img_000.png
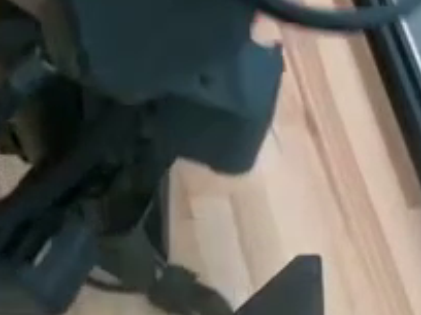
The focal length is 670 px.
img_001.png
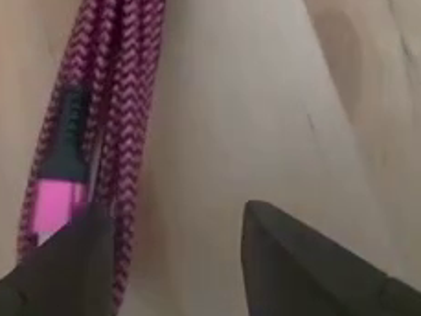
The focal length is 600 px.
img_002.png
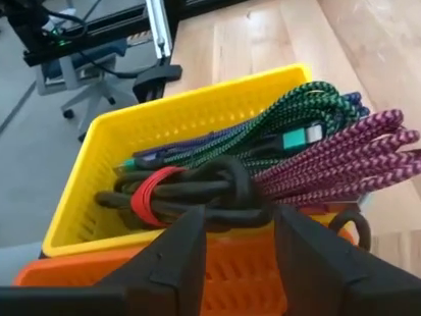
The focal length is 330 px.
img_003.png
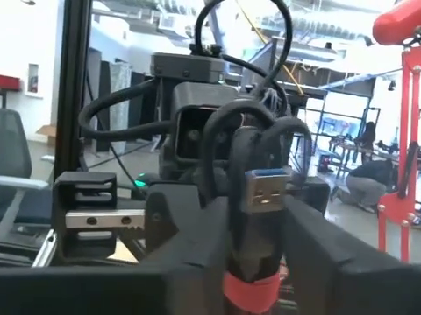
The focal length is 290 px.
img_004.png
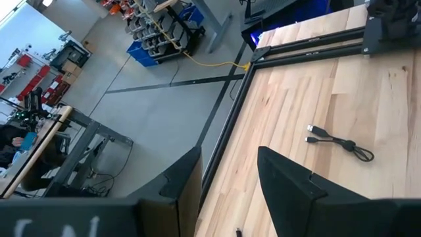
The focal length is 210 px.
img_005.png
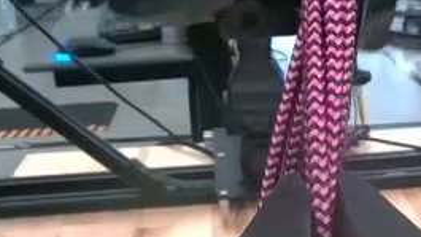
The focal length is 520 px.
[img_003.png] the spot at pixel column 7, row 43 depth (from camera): 5153 mm
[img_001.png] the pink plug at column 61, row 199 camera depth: 108 mm
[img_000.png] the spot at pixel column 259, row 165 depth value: 396 mm
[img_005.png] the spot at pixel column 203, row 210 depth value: 667 mm
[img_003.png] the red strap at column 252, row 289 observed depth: 119 mm
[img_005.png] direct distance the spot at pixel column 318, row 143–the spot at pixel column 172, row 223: 570 mm
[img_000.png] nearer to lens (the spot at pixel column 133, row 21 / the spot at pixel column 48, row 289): The spot at pixel column 133, row 21
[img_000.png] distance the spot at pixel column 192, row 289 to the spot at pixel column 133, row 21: 194 mm
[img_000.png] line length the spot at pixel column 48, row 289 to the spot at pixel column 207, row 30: 109 mm
